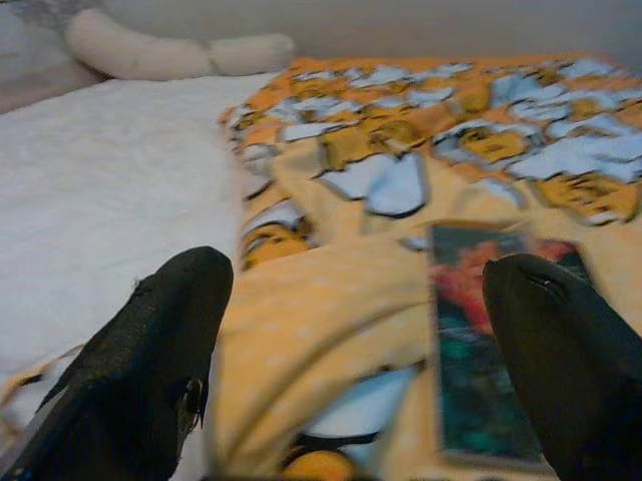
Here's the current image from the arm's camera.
How far from the camera would you say the surface at 531,92 is? Give it in inches. A rough figure will do. Write numbers in words.
Thirty-three inches

How far is the surface at 305,428 away from the surface at 531,92? Give it in inches. A rough figure will do. Write numbers in words.
Thirty-three inches

Tell me which of the surface at 320,339 and the surface at 260,223 sits nearer to the lens.
The surface at 320,339

Which of these two is further from the camera: the surface at 305,428, the surface at 33,226?
The surface at 33,226

